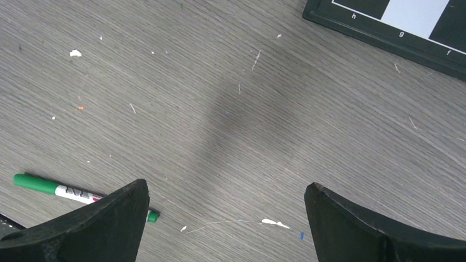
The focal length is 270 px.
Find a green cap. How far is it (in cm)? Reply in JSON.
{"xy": [25, 181], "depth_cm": 25.9}
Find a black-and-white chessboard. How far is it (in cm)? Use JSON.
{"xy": [444, 33], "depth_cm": 18.5}
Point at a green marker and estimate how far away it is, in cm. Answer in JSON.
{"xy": [46, 186], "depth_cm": 26.0}
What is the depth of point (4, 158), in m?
0.264
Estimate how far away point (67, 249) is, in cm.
7.6
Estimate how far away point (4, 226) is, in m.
0.286
